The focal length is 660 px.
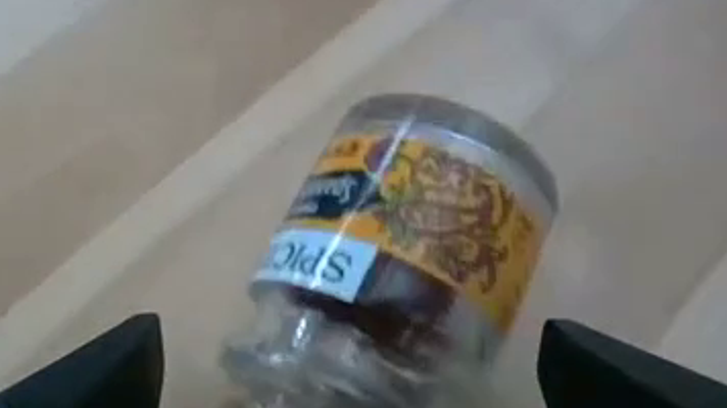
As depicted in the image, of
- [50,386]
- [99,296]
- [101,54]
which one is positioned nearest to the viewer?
[50,386]

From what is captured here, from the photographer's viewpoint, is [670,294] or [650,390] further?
[670,294]

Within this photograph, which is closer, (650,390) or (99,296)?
(650,390)

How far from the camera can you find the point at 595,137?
0.156 metres

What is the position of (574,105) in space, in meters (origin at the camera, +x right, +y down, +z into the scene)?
(0.047, -0.022, 0.159)

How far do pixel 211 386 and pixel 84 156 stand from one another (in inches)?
2.30

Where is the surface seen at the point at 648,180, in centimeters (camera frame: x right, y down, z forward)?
(6.1, -0.5, 15.3)

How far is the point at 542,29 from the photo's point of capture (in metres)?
0.167

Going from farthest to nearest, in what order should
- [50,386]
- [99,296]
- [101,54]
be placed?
[101,54]
[99,296]
[50,386]

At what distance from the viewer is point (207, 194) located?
14.0 cm

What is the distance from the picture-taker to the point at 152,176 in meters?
0.140

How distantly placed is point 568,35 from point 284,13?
6.8cm

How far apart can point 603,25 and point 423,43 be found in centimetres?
4.4

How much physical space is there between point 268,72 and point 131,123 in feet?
0.110

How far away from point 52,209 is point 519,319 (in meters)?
0.100

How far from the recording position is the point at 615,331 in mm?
138

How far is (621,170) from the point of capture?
153 mm

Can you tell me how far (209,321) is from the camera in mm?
129

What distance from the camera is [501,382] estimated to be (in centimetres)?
13.1

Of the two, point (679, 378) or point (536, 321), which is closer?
point (679, 378)

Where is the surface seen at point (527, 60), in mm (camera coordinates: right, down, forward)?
(38, -33, 163)

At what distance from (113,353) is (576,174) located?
0.352 ft

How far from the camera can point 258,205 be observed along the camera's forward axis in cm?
14.0
